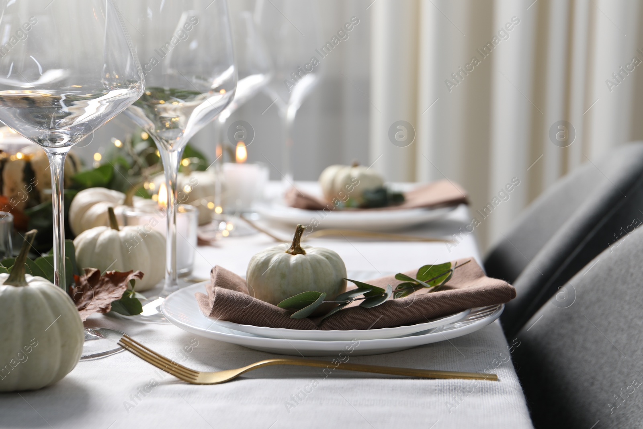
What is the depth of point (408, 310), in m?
1.299
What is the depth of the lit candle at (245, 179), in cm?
182.3
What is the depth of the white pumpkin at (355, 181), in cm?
184.2
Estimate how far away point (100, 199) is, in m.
1.571
